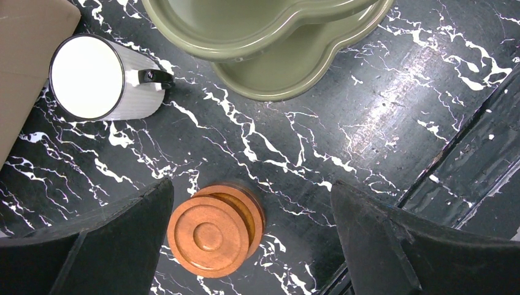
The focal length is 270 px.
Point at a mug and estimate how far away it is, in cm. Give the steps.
Position in the image: (109, 83)
Edges: (92, 120), (123, 46)
Span in pixels = sqrt((123 - 92)**2 + (120 - 46)**2) = 80 px
Real span ~ 8.3 cm
Distance = focal length * real span / span in pixels = 270 * 8.3 / 80 = 28.0 cm
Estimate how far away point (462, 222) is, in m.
0.317
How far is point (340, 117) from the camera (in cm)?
32.9
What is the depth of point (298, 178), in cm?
34.6
